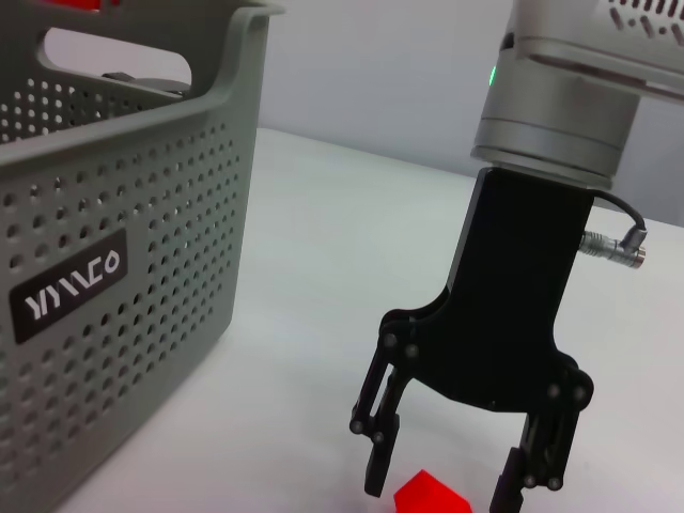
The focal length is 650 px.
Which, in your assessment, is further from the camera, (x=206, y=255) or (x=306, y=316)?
(x=306, y=316)

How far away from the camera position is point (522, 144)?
0.229 m

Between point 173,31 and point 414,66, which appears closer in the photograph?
point 173,31

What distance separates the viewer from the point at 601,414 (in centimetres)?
38.7

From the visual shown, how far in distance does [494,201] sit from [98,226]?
5.65 inches

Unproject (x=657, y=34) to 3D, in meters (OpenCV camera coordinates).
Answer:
(0.101, -0.071, 0.205)

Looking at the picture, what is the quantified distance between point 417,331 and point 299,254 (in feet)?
0.946

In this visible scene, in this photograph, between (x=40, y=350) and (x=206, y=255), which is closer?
(x=40, y=350)

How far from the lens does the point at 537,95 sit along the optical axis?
0.735ft

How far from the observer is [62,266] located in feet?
0.734

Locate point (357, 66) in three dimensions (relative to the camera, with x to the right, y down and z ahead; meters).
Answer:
(0.029, -0.251, 0.844)

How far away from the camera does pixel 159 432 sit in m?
0.318

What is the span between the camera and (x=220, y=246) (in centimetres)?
34.7

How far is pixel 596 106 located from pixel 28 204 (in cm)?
18.6

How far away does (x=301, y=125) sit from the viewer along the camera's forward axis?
0.893m

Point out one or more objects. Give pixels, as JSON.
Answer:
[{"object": "block", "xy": [433, 496]}]

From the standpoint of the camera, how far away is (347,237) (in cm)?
57.8

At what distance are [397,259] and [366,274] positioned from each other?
0.047 meters
